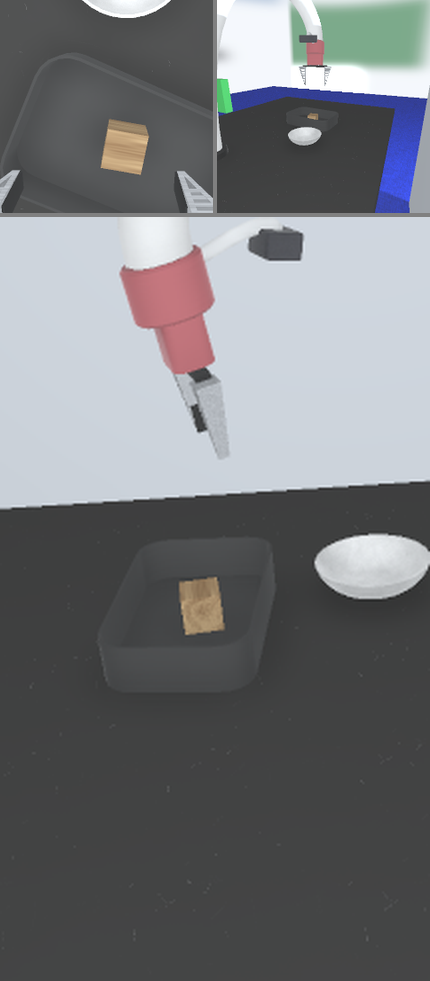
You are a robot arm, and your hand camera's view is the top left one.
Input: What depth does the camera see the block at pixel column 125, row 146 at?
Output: roughly 12.5 inches
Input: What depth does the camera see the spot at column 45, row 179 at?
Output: roughly 14.5 inches
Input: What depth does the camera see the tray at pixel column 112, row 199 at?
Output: roughly 14.6 inches
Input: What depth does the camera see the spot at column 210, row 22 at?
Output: roughly 13.0 inches
